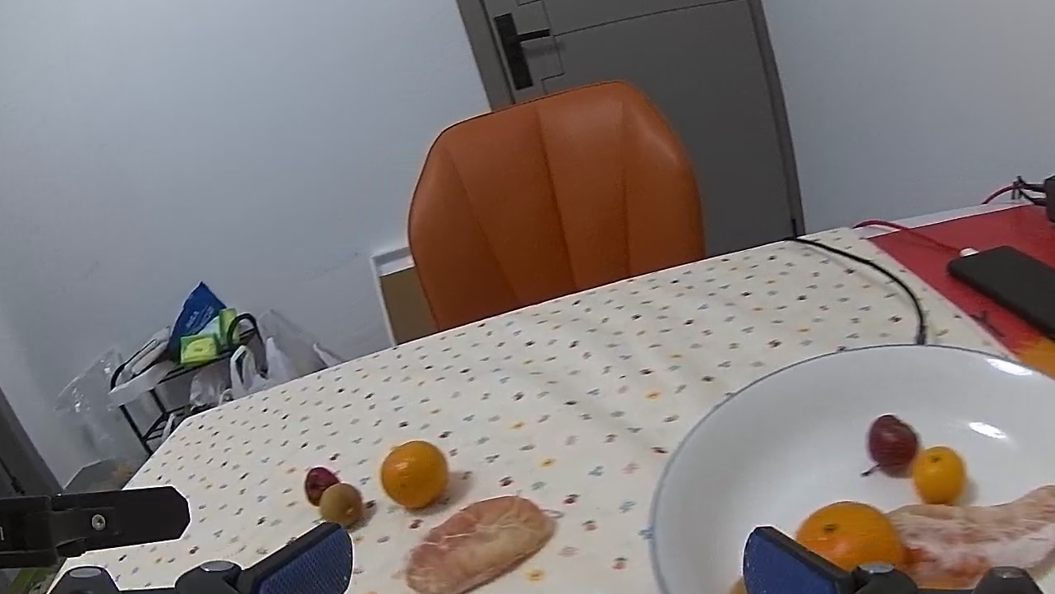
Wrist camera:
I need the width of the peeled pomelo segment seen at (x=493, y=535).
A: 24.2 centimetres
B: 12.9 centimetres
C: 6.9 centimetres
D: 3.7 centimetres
D
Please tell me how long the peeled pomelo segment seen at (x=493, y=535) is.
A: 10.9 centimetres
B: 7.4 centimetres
B
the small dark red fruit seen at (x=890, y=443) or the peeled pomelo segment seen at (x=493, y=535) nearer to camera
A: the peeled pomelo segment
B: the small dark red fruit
B
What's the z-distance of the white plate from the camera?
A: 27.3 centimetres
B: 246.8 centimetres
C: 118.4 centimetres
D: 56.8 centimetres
A
